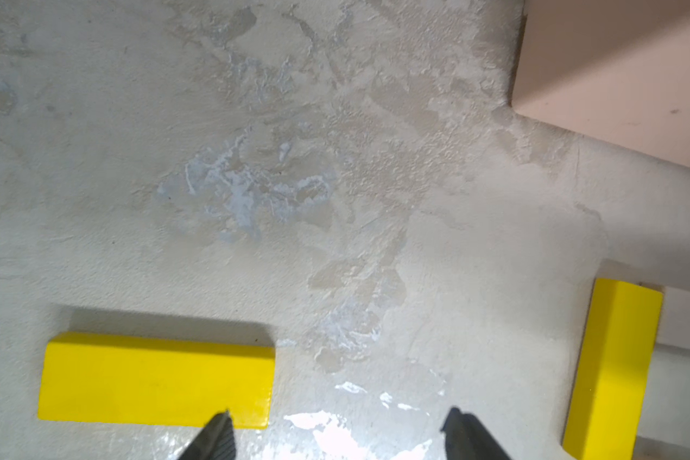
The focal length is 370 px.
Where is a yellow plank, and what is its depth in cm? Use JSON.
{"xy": [113, 378], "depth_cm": 14.9}
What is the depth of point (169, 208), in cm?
16.7
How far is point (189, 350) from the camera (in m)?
0.156
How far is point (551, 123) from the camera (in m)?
0.191
